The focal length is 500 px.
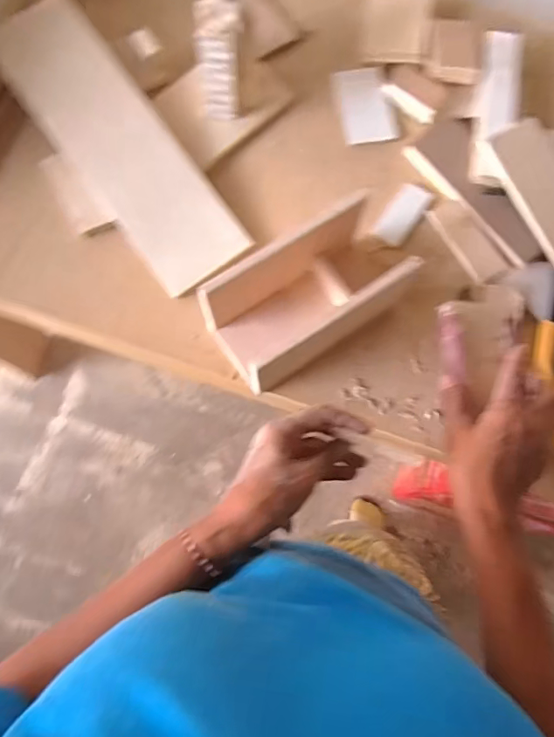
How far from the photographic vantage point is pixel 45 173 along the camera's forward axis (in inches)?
21.13

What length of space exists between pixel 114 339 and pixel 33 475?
0.88 meters

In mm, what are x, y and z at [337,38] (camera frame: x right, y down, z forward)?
(69, -368, 596)

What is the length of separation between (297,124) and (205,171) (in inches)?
4.72

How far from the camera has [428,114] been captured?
1.869 ft

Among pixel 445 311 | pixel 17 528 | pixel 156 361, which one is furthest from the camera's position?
pixel 17 528

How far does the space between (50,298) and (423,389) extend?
38.6 centimetres

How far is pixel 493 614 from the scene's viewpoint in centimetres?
32.9

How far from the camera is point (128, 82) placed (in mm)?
540

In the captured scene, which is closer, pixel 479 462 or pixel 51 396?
pixel 479 462

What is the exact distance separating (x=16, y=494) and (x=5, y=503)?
1.25 inches

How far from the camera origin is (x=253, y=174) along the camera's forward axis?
553 millimetres

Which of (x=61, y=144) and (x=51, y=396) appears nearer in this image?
(x=61, y=144)

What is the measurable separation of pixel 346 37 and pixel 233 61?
176mm

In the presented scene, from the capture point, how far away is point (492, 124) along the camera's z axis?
0.55m

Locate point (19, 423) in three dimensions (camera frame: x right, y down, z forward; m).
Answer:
(-0.644, 0.142, 1.254)

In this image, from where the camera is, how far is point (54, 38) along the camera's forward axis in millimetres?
543

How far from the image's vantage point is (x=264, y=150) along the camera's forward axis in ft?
1.86

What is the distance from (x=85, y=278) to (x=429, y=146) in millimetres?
392

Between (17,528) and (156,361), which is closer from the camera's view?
(156,361)

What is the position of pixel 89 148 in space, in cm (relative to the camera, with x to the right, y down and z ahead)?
(-19.2, -22.2, 53.7)

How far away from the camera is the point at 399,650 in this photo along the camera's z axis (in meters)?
0.24

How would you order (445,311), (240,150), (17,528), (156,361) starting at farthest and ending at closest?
(17,528), (240,150), (156,361), (445,311)
